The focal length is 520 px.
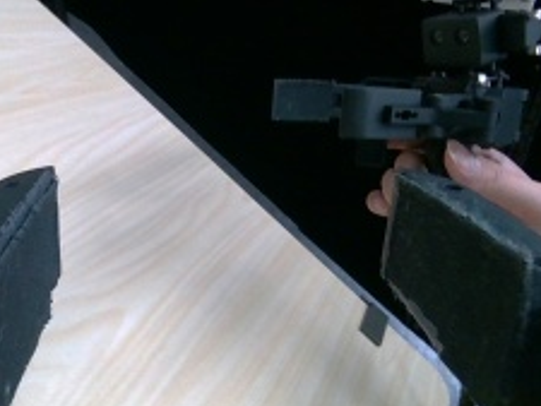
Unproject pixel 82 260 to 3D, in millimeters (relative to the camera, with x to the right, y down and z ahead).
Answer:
(-122, 38, 327)

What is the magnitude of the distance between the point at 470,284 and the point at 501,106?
0.207 meters

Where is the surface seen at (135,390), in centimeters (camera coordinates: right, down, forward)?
(-7.6, 10.6, 29.1)

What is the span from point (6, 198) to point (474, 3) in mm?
311

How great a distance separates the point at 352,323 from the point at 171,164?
0.206 m

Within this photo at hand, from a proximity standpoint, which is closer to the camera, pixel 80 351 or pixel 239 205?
pixel 80 351

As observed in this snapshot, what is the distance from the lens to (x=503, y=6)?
1.002 feet

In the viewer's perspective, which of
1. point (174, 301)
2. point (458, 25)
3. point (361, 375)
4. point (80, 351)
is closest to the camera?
point (80, 351)

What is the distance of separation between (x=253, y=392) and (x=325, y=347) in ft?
0.308

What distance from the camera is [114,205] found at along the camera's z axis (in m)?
0.381

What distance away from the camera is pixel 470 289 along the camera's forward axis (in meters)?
0.085

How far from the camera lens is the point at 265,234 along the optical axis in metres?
0.478

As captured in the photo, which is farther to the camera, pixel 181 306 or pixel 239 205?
pixel 239 205

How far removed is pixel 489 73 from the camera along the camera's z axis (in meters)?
0.313

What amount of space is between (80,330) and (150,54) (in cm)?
130.3

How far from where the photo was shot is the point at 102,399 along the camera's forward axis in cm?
27.5

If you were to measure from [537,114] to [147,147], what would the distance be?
11.47 inches

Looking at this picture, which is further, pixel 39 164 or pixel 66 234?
pixel 39 164

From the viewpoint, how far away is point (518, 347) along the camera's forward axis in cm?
7.7

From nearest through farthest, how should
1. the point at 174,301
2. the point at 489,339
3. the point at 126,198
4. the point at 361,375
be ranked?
the point at 489,339 → the point at 174,301 → the point at 126,198 → the point at 361,375

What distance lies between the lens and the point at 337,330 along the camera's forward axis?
44.8 centimetres

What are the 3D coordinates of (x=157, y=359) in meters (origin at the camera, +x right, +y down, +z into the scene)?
(-0.069, 0.095, 0.314)

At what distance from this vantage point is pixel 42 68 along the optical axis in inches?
17.32
